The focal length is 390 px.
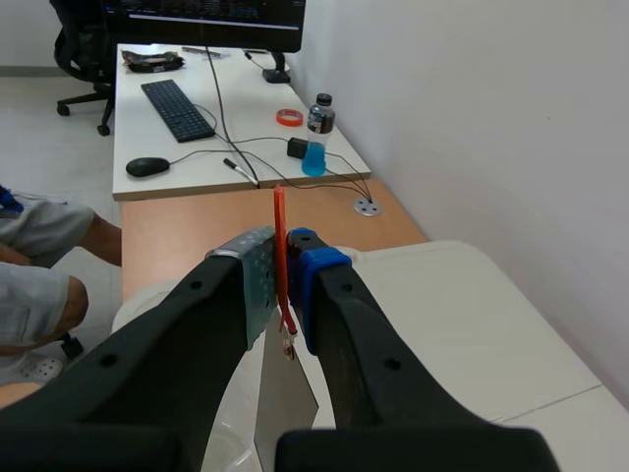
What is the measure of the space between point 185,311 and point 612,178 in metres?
0.659

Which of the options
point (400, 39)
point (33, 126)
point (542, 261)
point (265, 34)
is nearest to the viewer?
point (542, 261)

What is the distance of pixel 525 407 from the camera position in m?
0.429

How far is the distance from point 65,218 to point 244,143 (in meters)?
0.574

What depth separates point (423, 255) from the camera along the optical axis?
585mm

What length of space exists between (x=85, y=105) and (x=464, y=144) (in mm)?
2634

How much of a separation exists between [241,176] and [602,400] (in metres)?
0.866

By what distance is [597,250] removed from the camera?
58.2cm

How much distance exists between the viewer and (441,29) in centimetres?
82.4

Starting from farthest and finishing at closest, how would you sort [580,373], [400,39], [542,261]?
[400,39] > [542,261] > [580,373]

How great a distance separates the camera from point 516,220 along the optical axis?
28.04 inches

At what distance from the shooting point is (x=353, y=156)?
1185 mm

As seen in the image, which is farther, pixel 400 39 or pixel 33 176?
pixel 33 176

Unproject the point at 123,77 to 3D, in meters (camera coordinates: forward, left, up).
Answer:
(1.366, 0.707, 0.562)

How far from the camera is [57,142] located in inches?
86.86

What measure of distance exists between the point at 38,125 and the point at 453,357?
2.741 m

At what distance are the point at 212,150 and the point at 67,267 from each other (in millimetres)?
974

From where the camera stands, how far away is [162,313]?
3.04 inches

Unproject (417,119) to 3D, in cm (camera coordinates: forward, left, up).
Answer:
(94.3, -23.8, 28.1)

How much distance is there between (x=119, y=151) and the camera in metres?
1.029

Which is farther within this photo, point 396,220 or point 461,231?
point 396,220

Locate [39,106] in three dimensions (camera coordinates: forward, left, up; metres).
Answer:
(2.459, 1.819, 0.825)

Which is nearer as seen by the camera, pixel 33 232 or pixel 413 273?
pixel 413 273
